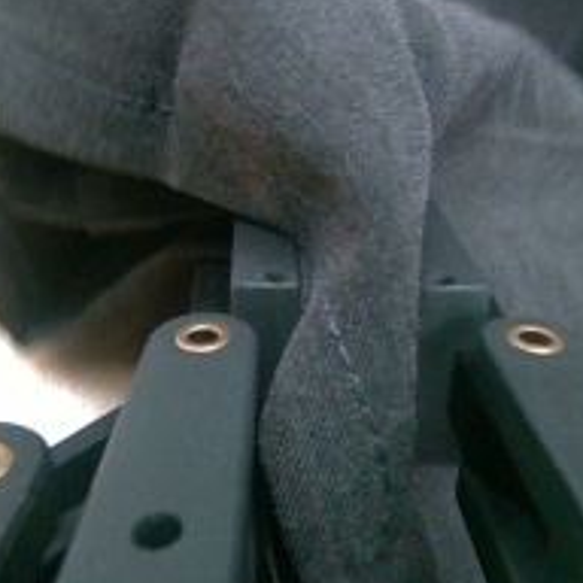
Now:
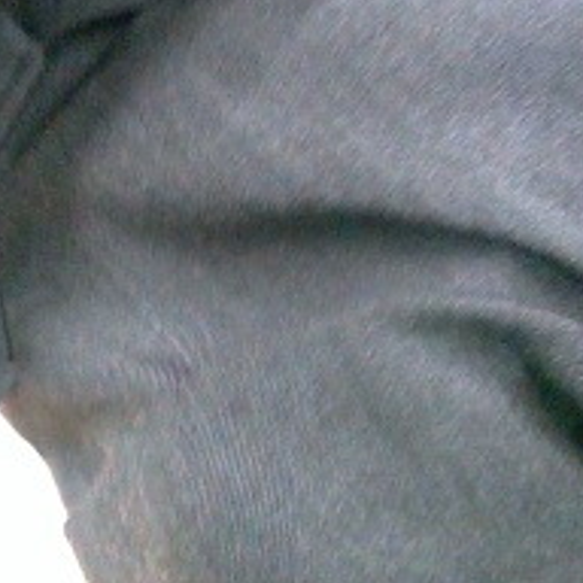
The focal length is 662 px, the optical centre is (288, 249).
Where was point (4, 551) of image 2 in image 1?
out of view
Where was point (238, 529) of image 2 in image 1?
out of view
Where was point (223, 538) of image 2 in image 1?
out of view
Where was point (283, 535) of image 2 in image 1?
out of view
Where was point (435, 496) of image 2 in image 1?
out of view
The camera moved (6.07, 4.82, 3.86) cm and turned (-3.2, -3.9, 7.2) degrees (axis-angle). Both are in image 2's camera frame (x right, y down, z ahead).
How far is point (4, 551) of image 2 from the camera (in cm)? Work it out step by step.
Match in image 1: out of view, so can't triangulate
Estimated depth ≈ 12.3 cm
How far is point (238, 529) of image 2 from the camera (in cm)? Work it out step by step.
Match in image 1: out of view, so can't triangulate
Estimated depth ≈ 8.2 cm
